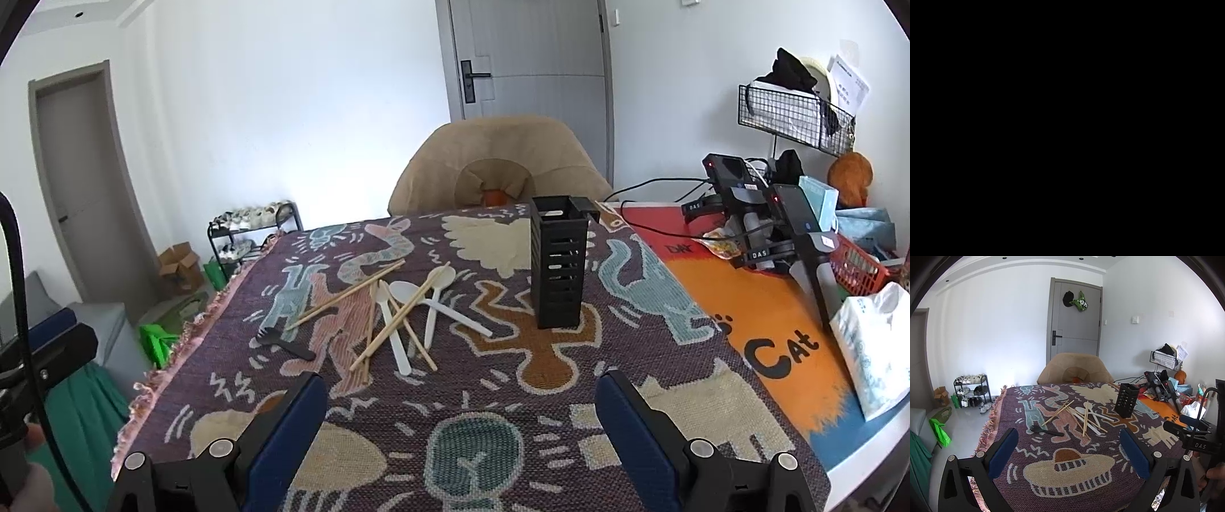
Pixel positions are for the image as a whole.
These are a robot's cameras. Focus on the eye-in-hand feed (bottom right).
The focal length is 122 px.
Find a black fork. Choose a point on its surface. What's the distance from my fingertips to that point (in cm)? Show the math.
Where the fingertips would meet: pixel (1068, 424), depth ≈ 13.1 cm
Black fork: pixel (1045, 430), depth ≈ 36.3 cm
Forward = object depth − fingertip depth = 36.3 − 13.1 = 23.2 cm
Right of the fingertips ≈ -7.1 cm
Down from the fingertips ≈ 8.3 cm
Total distance = √(forward² + right² + down²) = √(23.2² + (-7.1)² + 8.3²) = 25.6 cm
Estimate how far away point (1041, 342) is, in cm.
169.2
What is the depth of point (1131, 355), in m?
1.212
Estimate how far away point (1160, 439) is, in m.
0.318
